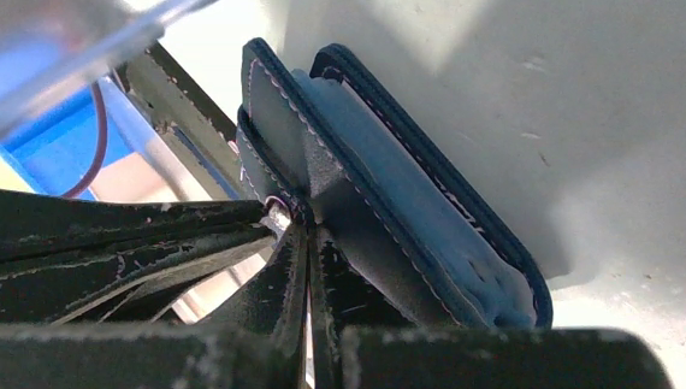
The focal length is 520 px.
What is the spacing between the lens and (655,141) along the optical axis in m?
0.065

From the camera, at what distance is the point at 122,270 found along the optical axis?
0.113 metres

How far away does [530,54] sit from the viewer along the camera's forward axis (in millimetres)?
70

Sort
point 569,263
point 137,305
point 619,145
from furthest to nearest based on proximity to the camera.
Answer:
point 137,305 > point 569,263 > point 619,145

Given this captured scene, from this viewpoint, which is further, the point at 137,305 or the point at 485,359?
the point at 137,305

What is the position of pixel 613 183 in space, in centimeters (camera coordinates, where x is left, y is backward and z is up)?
(-3.8, -7.4, 0.2)

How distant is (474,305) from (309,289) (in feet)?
0.097

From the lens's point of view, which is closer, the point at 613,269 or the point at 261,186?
the point at 613,269

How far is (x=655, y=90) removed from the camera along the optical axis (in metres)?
0.060

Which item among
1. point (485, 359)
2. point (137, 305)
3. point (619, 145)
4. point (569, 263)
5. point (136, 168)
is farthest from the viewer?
point (136, 168)

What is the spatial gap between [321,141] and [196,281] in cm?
7.0

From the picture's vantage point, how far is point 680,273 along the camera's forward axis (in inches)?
2.98

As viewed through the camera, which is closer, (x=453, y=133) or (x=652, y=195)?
(x=652, y=195)

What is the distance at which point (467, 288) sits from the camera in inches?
3.69

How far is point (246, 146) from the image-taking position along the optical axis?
139 mm

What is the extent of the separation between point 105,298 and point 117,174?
411 millimetres

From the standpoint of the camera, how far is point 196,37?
0.173 meters

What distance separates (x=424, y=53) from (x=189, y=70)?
14.3 cm

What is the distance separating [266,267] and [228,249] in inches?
1.20

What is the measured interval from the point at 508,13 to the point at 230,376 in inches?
2.29

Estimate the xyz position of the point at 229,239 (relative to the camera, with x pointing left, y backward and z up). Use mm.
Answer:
(30, -133, -11)

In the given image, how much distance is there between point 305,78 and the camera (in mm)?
108

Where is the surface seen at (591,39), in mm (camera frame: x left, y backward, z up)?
(-29, -62, 18)
